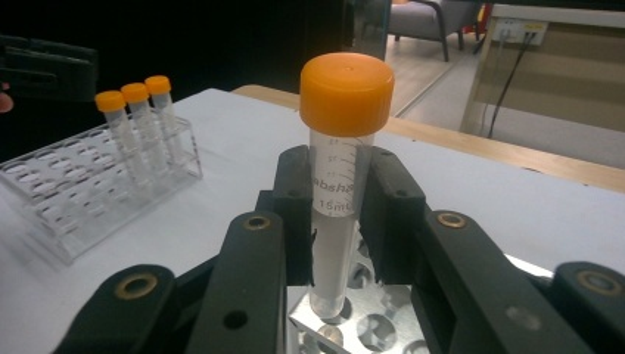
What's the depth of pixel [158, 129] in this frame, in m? 0.322 metres
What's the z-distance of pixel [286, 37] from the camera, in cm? 136.0 centimetres
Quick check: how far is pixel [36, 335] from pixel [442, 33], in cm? 351.6 centimetres
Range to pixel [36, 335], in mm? 225 millimetres
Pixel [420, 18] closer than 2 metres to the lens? no
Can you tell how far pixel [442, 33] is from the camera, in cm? 306.0 centimetres
